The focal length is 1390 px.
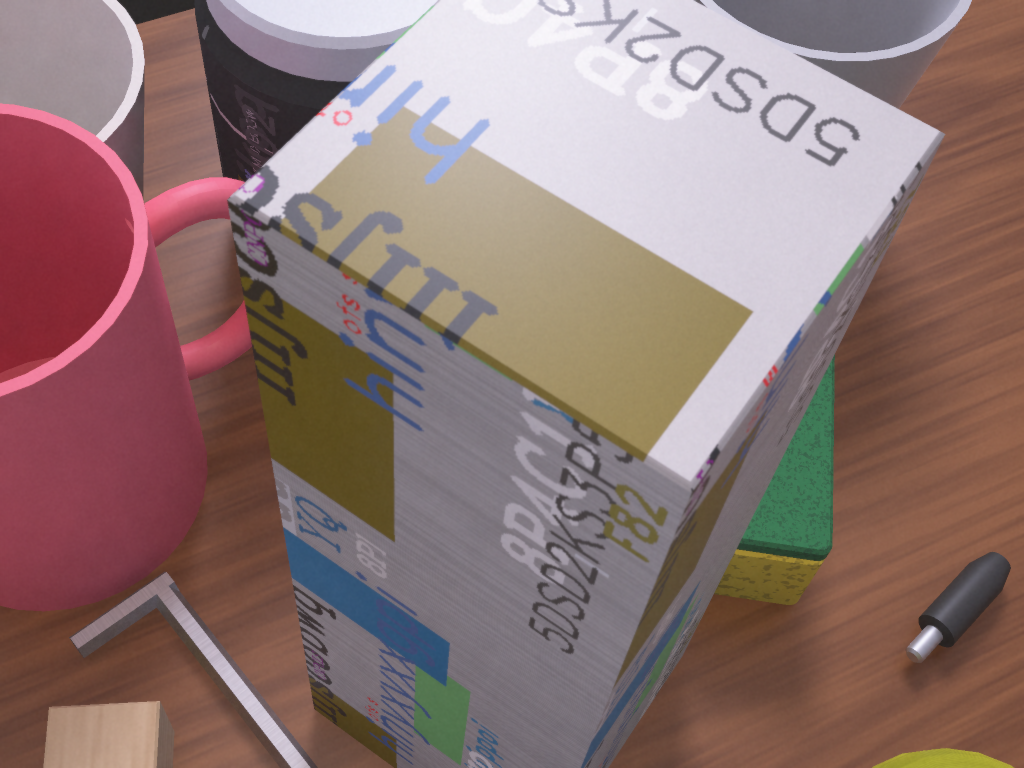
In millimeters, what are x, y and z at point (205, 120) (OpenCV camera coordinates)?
(-103, -88, 467)

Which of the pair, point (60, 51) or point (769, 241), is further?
point (60, 51)

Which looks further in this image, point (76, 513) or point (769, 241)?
point (76, 513)

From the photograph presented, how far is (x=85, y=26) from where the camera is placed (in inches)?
15.71

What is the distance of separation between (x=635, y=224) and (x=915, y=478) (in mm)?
258

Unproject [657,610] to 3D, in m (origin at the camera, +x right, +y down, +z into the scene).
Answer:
(0.023, 0.035, 0.218)

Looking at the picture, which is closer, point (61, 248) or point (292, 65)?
point (292, 65)

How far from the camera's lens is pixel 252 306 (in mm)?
202

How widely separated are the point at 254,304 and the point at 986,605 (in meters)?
0.26

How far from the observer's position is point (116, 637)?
373mm

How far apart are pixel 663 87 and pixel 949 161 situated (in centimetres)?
31.3

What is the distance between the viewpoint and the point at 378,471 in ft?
0.72

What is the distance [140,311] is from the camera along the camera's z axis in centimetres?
30.6

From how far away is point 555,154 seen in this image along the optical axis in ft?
0.62

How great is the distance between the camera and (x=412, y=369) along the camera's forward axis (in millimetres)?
186

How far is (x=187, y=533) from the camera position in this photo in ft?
1.28

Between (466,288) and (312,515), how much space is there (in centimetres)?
9.0
